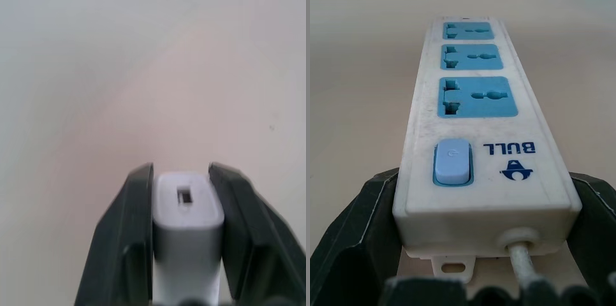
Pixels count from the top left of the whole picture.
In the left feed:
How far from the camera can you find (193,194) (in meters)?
0.080

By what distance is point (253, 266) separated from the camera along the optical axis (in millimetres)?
60

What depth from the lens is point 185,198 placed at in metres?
0.080

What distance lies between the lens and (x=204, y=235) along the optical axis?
69mm

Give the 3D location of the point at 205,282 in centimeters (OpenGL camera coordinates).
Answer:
(1.6, -4.0, -7.7)

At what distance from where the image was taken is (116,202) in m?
0.071

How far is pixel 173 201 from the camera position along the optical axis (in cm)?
7.6

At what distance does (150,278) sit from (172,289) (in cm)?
1.9

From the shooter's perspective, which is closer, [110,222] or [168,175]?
[110,222]

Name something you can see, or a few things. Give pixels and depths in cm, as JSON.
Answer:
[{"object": "charger", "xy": [186, 216], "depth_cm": 7.1}]

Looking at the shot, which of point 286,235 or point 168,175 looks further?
point 168,175

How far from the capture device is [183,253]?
0.071 metres

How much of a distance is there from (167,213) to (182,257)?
1.4 centimetres

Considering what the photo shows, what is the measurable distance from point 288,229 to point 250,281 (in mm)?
16

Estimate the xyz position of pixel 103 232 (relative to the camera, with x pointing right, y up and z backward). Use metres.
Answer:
(-0.012, -0.020, -0.063)

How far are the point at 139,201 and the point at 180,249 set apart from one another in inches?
0.72

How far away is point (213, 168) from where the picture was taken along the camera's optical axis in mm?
88
